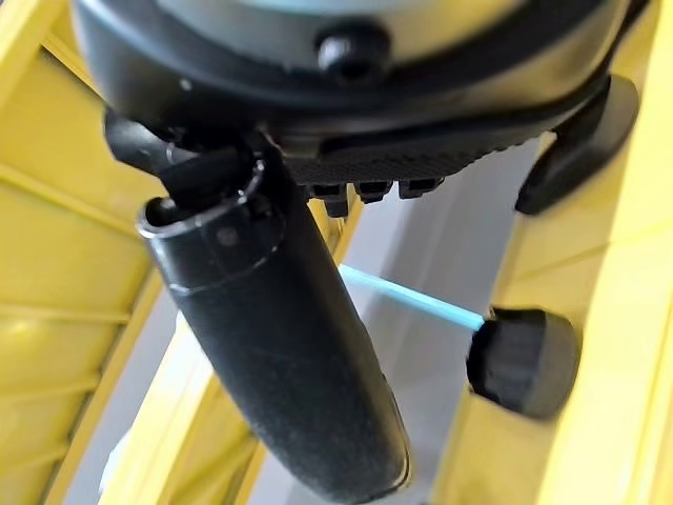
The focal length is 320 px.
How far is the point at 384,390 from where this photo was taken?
83 mm

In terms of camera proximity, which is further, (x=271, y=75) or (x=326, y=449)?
(x=326, y=449)

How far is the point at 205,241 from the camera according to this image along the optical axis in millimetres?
58

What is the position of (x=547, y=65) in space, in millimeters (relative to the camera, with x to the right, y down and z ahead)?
(34, -31, 51)

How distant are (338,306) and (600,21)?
0.069m

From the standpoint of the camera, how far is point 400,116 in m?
0.055

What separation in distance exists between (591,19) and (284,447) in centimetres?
10.5

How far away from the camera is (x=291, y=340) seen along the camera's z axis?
0.213 feet

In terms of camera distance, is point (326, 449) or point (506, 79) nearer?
point (506, 79)

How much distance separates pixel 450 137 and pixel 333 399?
0.199 feet

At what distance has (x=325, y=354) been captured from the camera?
68mm

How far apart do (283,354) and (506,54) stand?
0.065 meters

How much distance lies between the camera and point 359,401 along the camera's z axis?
7.6cm

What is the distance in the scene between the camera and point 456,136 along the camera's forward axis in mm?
59

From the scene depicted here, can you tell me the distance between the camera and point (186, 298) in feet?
0.206

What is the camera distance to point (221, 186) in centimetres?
5.8

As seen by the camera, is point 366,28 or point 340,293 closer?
point 366,28

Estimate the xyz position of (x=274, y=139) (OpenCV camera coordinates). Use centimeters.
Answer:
(-1.2, -2.3, 6.0)

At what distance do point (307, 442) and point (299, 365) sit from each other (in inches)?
0.95

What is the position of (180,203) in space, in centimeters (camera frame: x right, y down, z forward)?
(-3.0, -1.1, 6.0)
